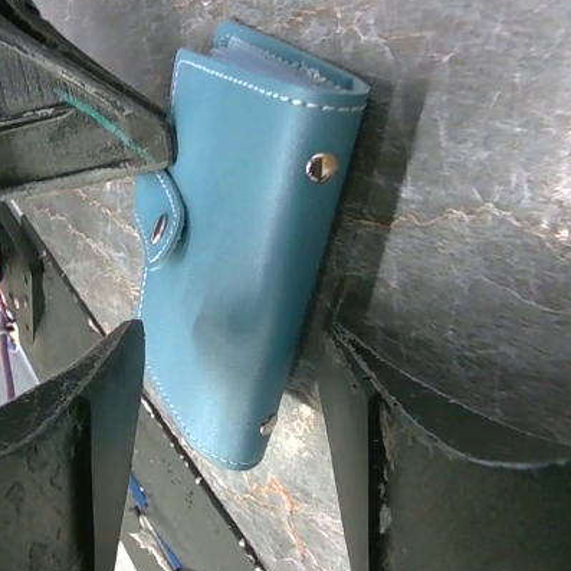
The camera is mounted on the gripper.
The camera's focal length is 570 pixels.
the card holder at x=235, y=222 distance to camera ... 0.138 meters
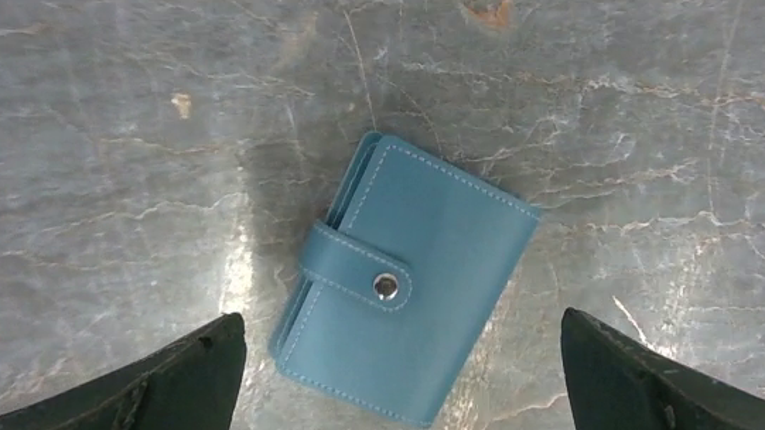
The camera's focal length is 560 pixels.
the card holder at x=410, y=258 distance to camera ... 0.216 meters
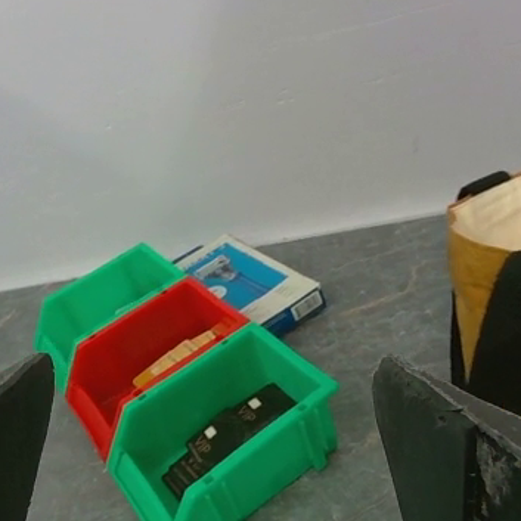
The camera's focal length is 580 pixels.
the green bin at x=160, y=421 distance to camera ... 0.510 meters
